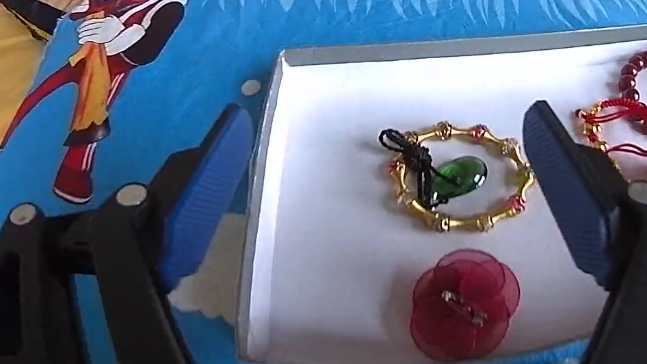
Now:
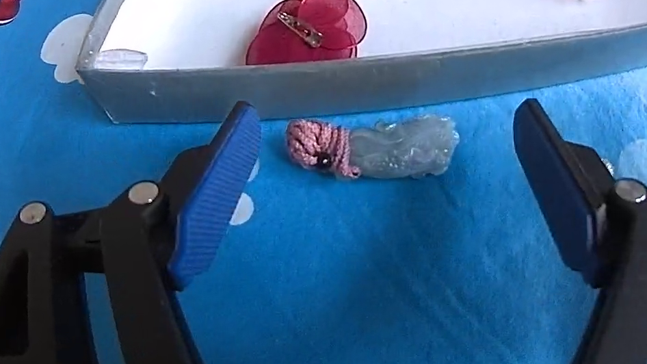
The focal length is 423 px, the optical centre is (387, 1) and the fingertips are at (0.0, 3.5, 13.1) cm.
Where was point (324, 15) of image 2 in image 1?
[485, 291]
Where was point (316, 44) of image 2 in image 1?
[482, 324]
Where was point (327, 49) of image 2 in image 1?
[490, 325]
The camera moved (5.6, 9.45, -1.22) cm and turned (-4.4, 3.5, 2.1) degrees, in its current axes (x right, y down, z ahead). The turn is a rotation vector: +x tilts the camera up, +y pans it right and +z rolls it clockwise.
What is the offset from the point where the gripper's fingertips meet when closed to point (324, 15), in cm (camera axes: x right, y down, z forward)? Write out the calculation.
Same point in image 1: (485, 291)
Lens distortion: too large to triangulate
Estimated depth ≈ 15.4 cm
Right of the camera = (x − centre x) × depth / focal length = (324 − 387) × 15.4 / 423 = -2.3 cm
Down from the camera = (y − centre y) × depth / focal length = (15 − 1) × 15.4 / 423 = 0.5 cm
Offset = (right, down, depth) − fingertips = (-2.3, 0.5, 15.4) − (0.0, 3.5, 13.1) = (-2.3, -3.0, 2.3) cm
Between the fingers? no
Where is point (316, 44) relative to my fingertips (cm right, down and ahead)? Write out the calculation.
Same point in image 1: (482, 324)
Lens distortion: too large to triangulate
Estimated depth ≈ 14.3 cm
Right of the camera = (x − centre x) × depth / focal length = (316 − 387) × 14.3 / 423 = -2.4 cm
Down from the camera = (y − centre y) × depth / focal length = (44 − 1) × 14.3 / 423 = 1.5 cm
Offset = (right, down, depth) − fingertips = (-2.4, 1.5, 14.3) − (0.0, 3.5, 13.1) = (-2.4, -2.0, 1.2) cm
Between the fingers? no
